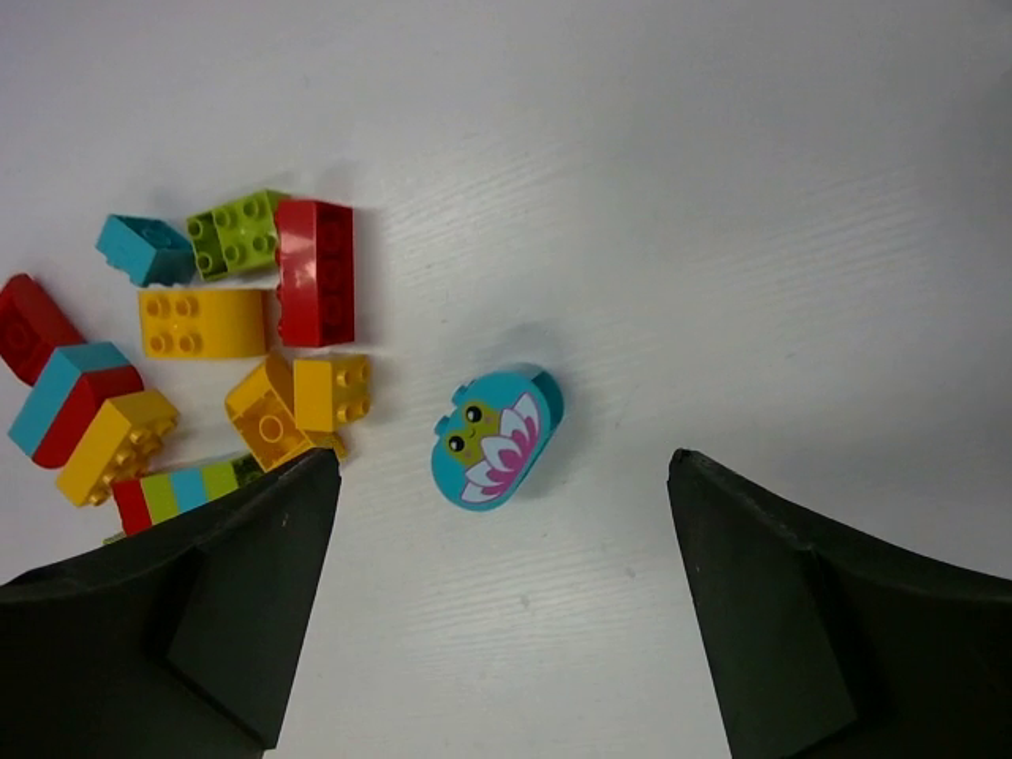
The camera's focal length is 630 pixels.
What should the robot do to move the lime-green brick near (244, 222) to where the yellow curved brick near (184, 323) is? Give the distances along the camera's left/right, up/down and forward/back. left: 2 centimetres, down: 5 centimetres, back: 1 centimetre
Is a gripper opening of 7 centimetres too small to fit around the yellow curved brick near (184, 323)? no
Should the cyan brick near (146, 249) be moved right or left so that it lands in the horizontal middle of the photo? right
